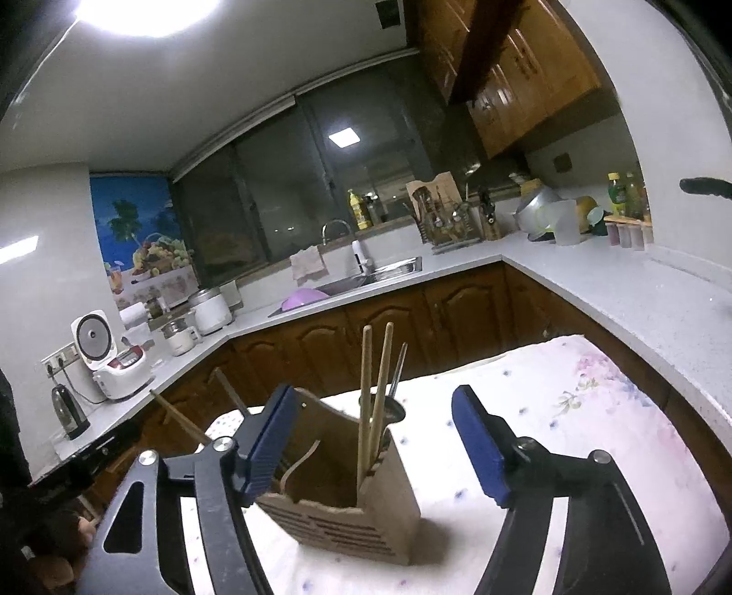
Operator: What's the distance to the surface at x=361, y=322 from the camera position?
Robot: 1.251 meters
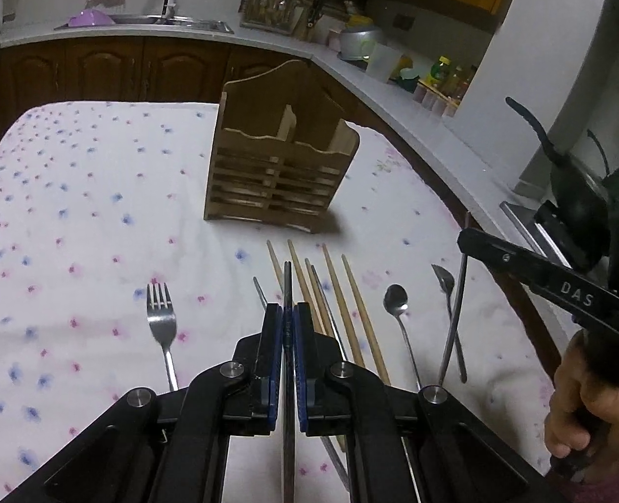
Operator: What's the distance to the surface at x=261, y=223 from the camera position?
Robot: 0.357 meters
